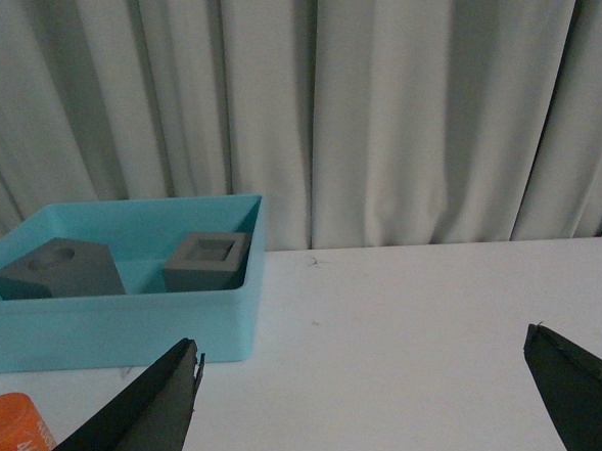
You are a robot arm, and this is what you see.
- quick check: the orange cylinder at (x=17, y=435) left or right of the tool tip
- left
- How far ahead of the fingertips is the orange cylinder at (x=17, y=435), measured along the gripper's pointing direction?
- about 0.108 m
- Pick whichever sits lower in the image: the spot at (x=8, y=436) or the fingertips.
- the spot at (x=8, y=436)
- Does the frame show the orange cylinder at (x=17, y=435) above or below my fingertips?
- below
